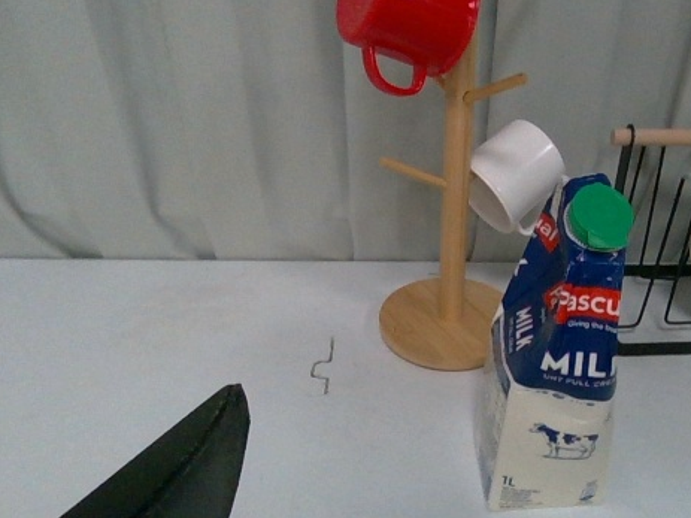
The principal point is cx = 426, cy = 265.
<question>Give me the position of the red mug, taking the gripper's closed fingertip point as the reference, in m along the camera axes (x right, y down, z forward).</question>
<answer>[-0.020, -0.175, 0.246]</answer>
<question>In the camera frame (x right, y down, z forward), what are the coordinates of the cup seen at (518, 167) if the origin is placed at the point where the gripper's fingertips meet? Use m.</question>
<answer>[0.062, -0.098, 0.361]</answer>
